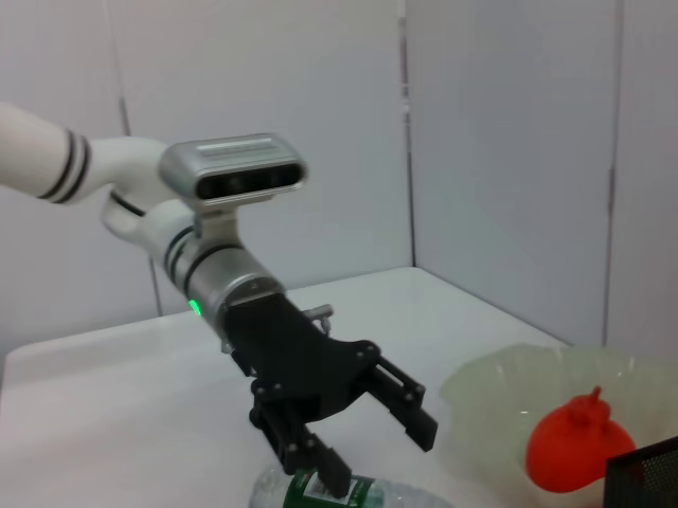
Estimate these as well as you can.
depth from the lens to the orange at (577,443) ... 47 cm
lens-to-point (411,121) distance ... 97 cm
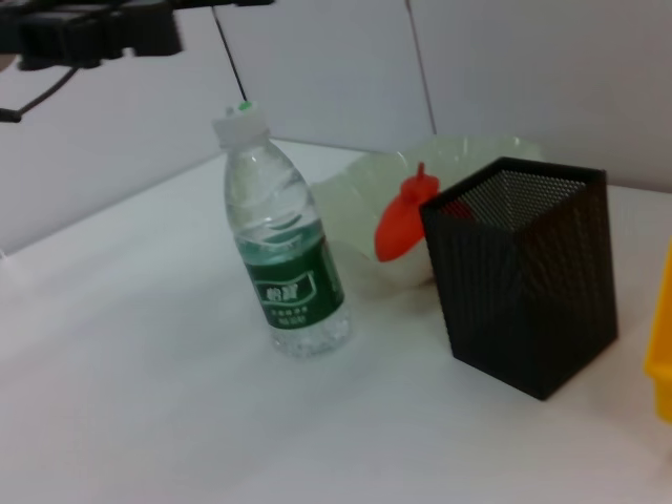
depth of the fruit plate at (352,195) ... 60 cm
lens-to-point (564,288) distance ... 34 cm
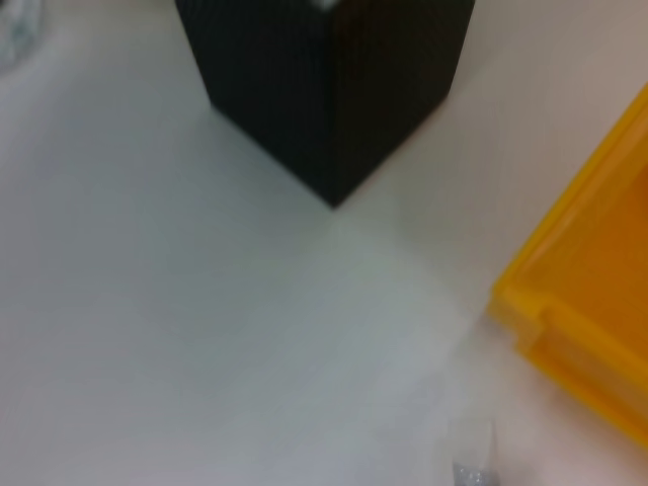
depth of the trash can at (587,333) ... 17 cm
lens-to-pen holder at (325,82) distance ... 17 cm
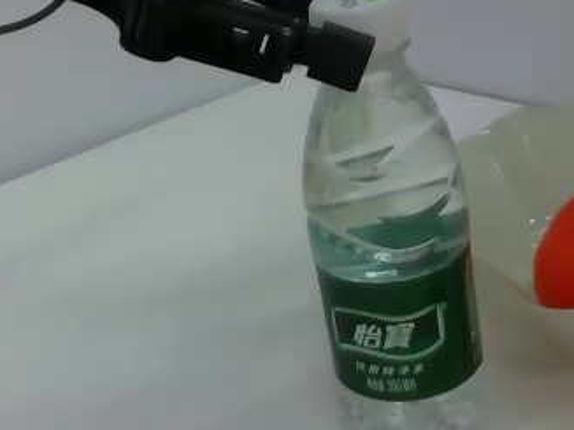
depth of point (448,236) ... 40 cm
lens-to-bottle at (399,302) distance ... 40 cm
